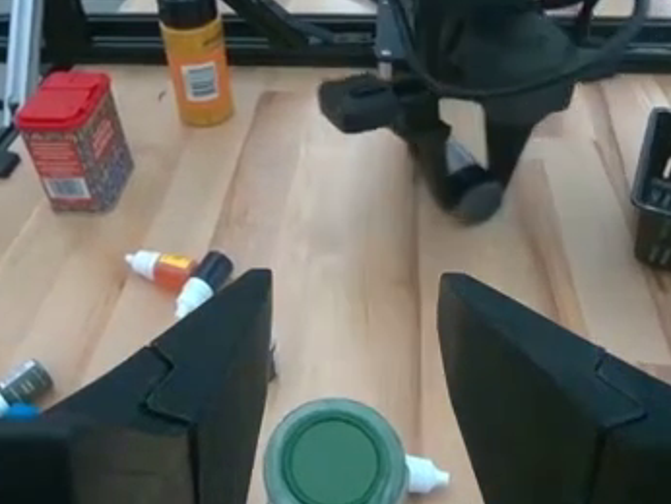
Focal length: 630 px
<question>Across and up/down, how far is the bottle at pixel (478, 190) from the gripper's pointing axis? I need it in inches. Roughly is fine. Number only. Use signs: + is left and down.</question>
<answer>(-4, 4)</answer>
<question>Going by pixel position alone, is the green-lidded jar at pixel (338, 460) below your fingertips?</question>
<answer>yes</answer>
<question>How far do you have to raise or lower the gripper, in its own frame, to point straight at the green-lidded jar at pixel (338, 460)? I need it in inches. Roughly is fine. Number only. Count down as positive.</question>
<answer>4</answer>
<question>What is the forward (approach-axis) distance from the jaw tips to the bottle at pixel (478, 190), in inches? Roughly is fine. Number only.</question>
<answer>11</answer>
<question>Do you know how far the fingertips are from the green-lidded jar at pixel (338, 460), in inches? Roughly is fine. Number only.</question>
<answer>4</answer>
